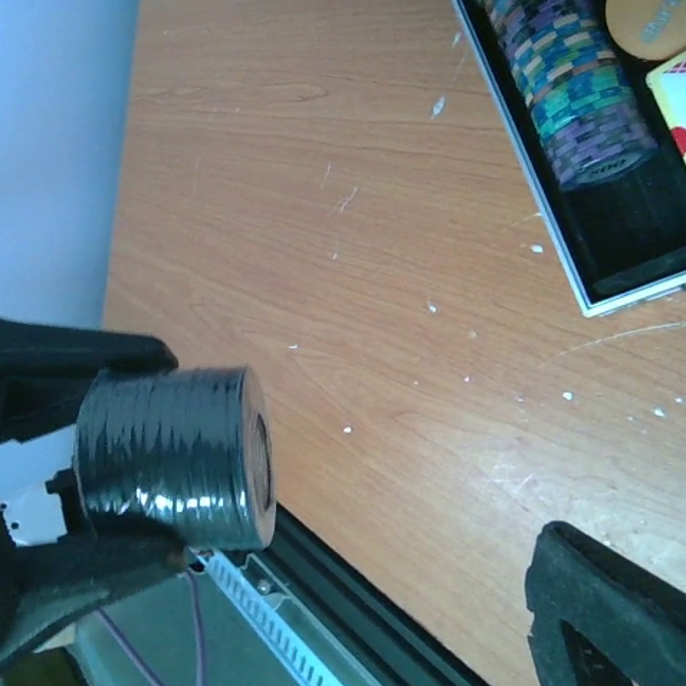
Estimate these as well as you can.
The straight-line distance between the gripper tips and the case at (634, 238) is twenty-four centimetres.
